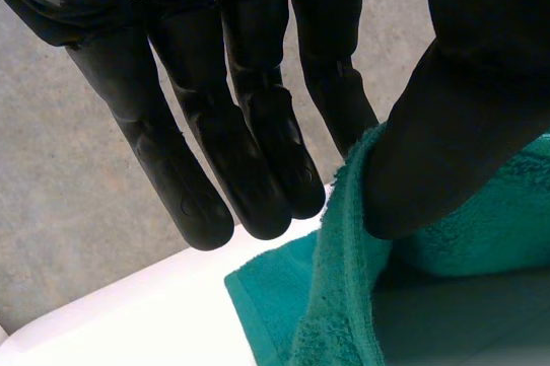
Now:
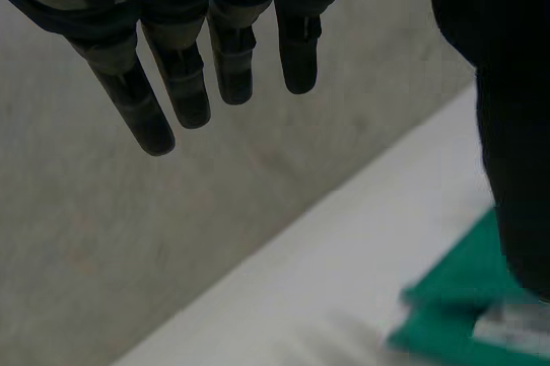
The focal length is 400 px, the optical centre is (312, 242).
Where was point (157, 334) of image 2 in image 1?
[167, 262]
